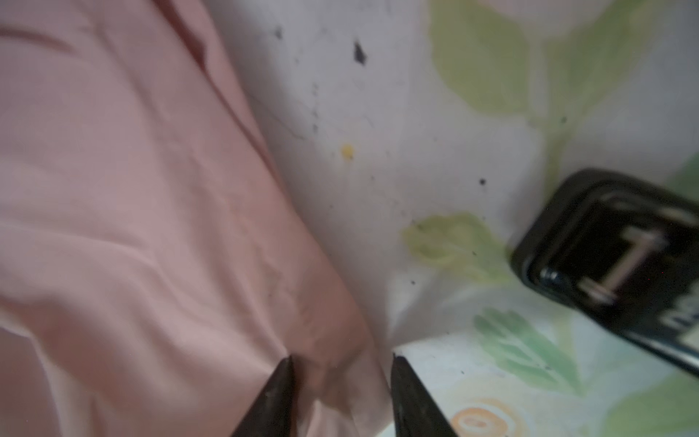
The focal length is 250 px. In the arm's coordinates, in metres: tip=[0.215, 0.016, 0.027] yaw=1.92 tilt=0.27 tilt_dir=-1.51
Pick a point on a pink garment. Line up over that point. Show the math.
Pink garment: at (168, 276)
Going straight down, the gripper lands at: (350, 334)
Error right in the picture ≈ -0.069 m
Error up in the picture ≈ 0.030 m
Picture right, in the arm's axes = (cos(yaw), sin(yaw)) = (cos(1.92), sin(1.92)) = (-0.342, 0.940)
Picture up, in the arm's axes = (-sin(yaw), cos(yaw)) = (-0.940, -0.342)
Move = error right * picture right + error up * picture up = -0.069 * (-0.342, 0.940) + 0.030 * (-0.940, -0.342) = (-0.005, -0.075) m
Target = tip + move = (0.215, 0.016) + (-0.005, -0.075) = (0.210, -0.059) m
Length of the move = sqrt((-0.005)^2 + (-0.075)^2) = 0.075 m
Already lined up (within 0.02 m)? 0.075 >= 0.02, so no
